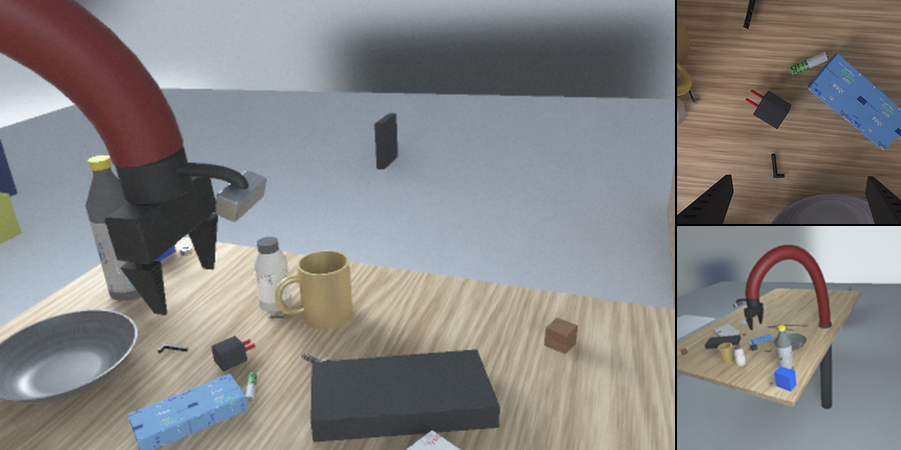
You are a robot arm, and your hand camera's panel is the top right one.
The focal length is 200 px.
the battery at pixel (808,63) depth value:
22.3 cm
camera-nearest of the point at (809,125) and the box at pixel (860,102):
the box at pixel (860,102)
camera depth of the point at (702,95):
26.0 cm
the bolt at pixel (749,14) to the box at pixel (860,102) dist:
15.3 cm
estimated 3D distance, the battery at pixel (808,63) to the charger at pixel (771,109):
6.7 cm
depth reading for the bolt at pixel (749,14):
21.1 cm
foreground pick, the hex key at pixel (775,167) vs the charger at pixel (771,109):
the charger
additional distance the point at (829,216) beyond the point at (838,11):
8.9 cm
